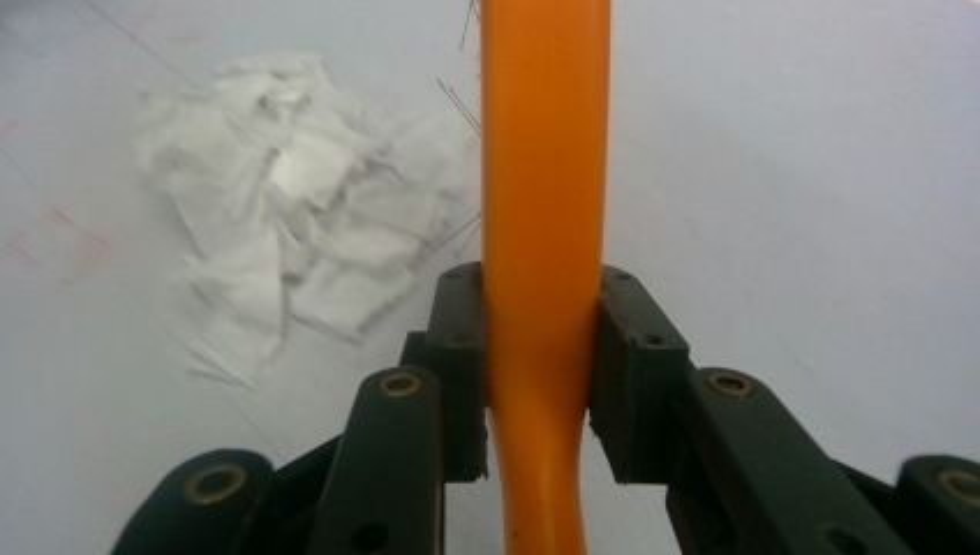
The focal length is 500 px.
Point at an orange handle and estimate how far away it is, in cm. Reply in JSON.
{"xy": [546, 35], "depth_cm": 8.0}
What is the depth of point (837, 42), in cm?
25.9
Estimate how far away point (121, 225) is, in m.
0.23
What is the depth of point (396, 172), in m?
0.23
